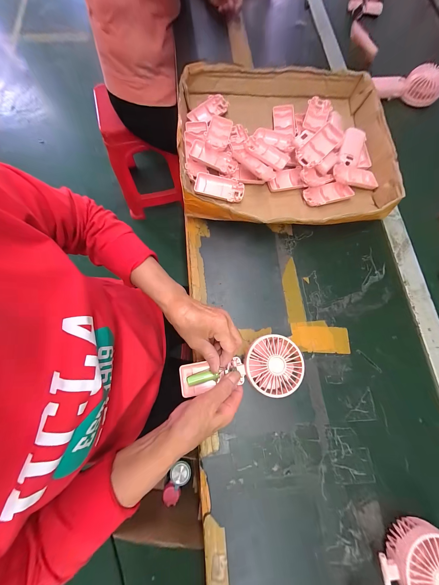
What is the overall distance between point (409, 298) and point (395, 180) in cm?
21.7

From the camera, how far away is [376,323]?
367 millimetres

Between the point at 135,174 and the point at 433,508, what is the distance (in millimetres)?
1583

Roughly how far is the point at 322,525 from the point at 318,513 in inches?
0.57

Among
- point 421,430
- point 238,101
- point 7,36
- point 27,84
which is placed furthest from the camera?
point 27,84

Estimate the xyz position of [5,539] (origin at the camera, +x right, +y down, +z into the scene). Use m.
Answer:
(-0.169, 0.195, 0.162)

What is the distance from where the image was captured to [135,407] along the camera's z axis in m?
0.331

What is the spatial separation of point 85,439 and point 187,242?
32.1 cm

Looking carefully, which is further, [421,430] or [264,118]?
[264,118]

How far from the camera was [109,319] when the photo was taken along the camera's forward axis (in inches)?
11.54

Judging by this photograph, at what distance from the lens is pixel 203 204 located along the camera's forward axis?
34.5cm

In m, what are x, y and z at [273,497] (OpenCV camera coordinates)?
(0.078, 0.295, 0.296)

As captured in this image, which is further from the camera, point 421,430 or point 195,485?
point 195,485

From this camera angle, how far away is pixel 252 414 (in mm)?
324

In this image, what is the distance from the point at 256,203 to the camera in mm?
415

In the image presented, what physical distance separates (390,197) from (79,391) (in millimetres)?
540

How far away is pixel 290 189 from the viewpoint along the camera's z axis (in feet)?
1.386

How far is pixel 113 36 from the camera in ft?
1.689

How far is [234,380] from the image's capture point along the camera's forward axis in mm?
296

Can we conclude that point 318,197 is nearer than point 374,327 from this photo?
No

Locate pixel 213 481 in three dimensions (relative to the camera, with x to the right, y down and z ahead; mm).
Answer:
(-9, 275, 300)

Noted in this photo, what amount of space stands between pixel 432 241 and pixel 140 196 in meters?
1.124

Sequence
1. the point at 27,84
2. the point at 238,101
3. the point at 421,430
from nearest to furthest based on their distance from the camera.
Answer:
the point at 421,430
the point at 238,101
the point at 27,84
